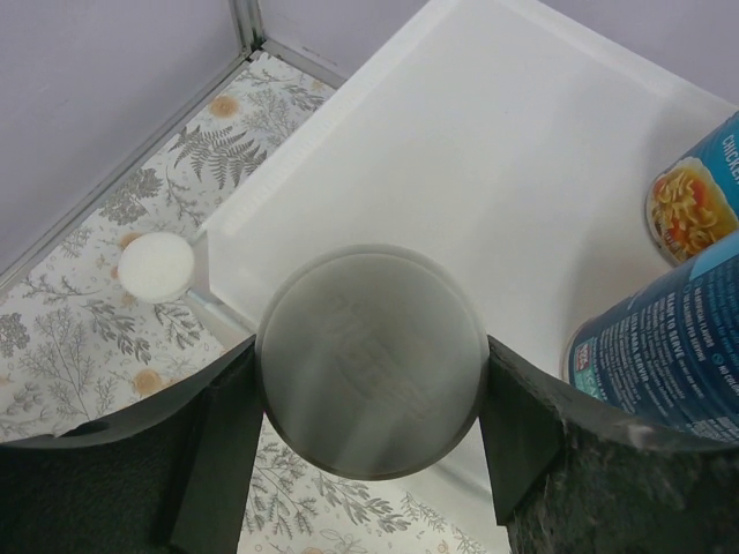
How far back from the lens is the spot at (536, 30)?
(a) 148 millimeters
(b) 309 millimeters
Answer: (b)
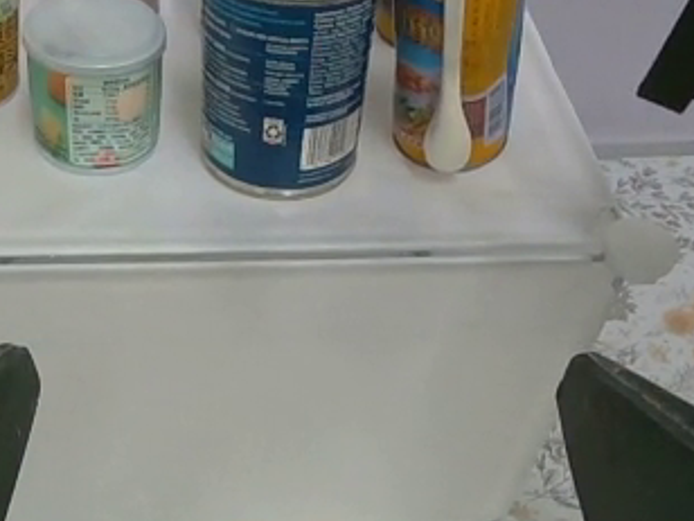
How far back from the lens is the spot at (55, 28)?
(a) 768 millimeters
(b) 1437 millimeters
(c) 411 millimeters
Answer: (c)
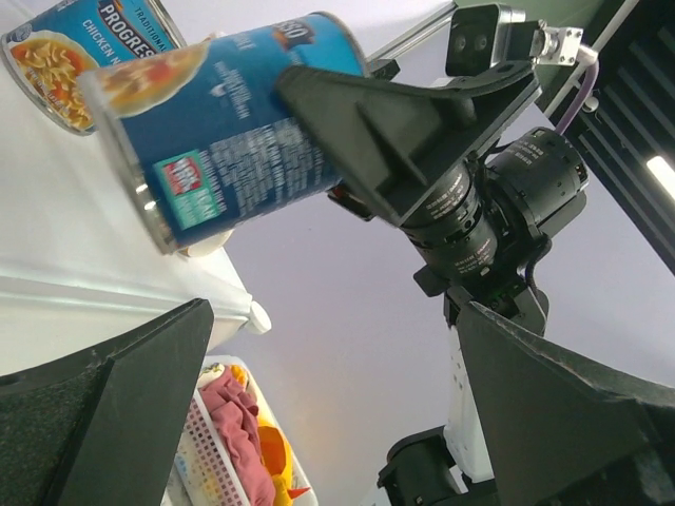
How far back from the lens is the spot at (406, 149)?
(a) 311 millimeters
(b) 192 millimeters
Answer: (b)
